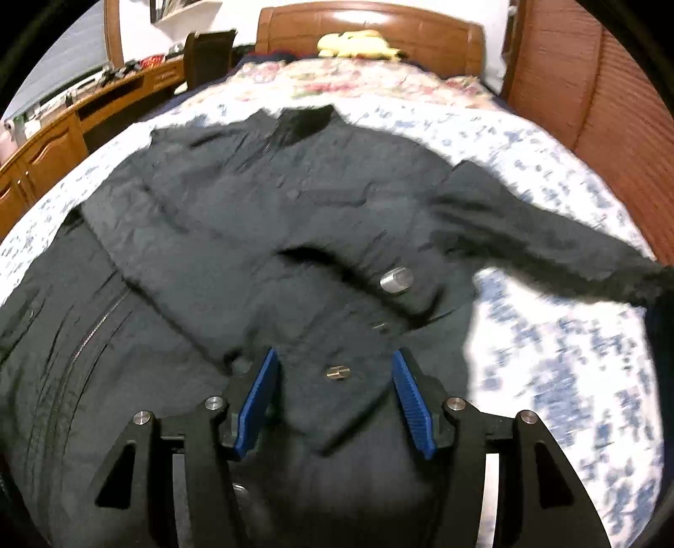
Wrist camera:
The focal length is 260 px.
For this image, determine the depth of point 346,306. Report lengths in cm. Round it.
17 cm
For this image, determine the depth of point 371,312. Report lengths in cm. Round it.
17 cm
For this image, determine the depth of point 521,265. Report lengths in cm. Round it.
21 cm
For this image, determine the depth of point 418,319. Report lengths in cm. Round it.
17 cm
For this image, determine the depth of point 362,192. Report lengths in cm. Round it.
25 cm
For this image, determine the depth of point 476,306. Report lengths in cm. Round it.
19 cm
